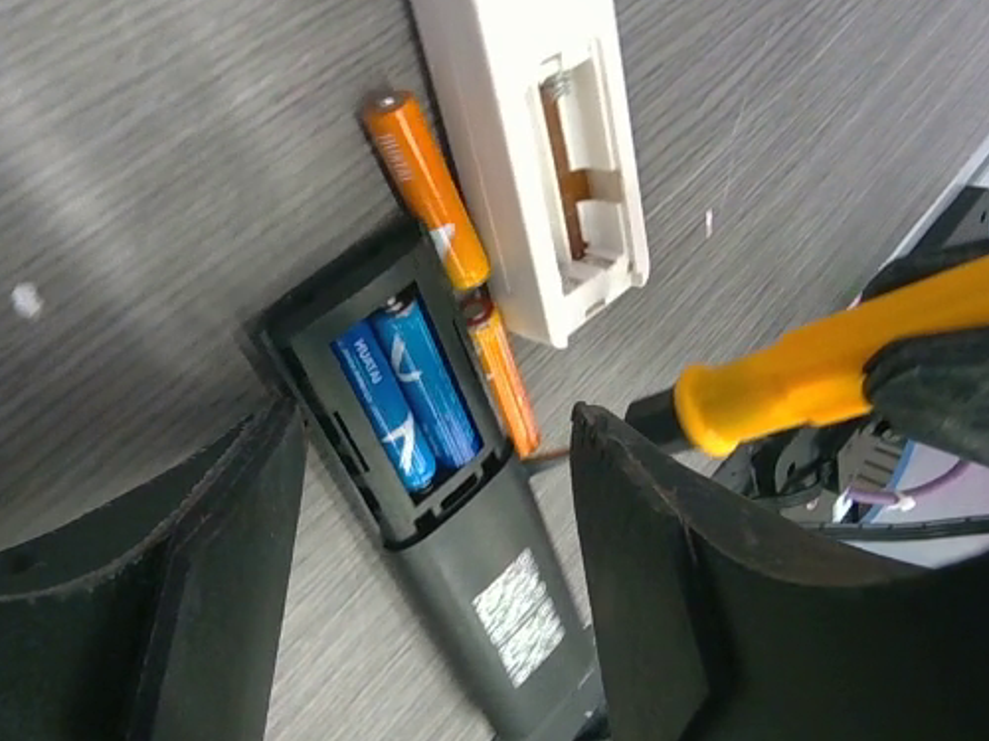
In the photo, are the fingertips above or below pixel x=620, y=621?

above

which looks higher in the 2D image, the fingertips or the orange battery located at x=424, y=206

the orange battery located at x=424, y=206

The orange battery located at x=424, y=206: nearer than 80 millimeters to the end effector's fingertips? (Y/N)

Y

